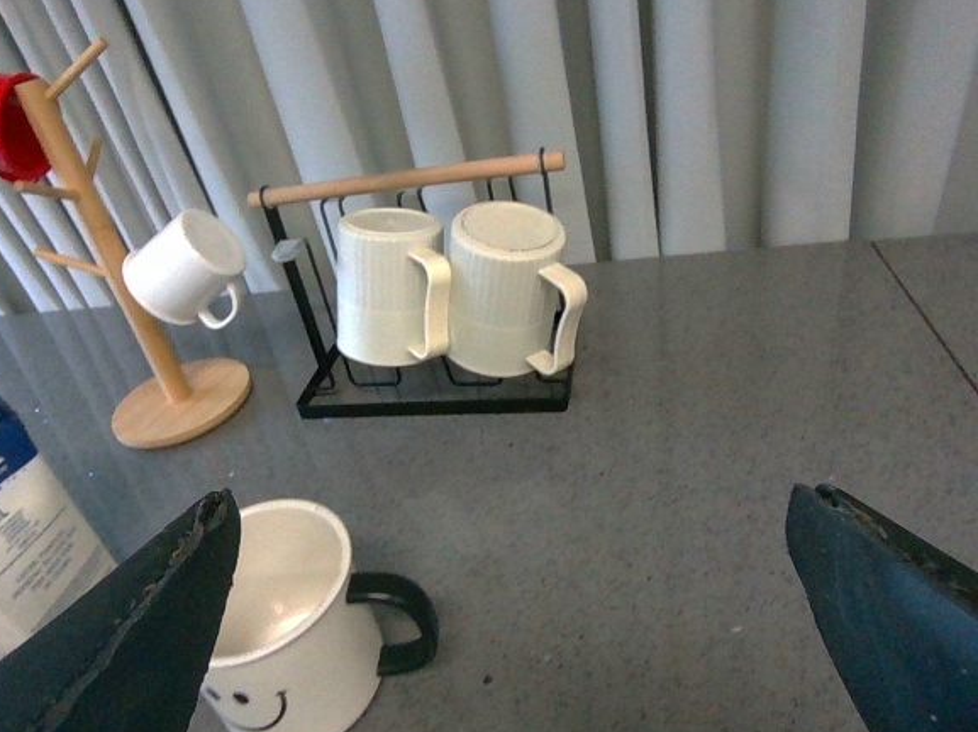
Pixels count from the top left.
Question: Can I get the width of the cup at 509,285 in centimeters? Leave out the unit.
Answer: 8.7

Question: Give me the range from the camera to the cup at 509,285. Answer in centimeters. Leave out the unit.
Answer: 42.3

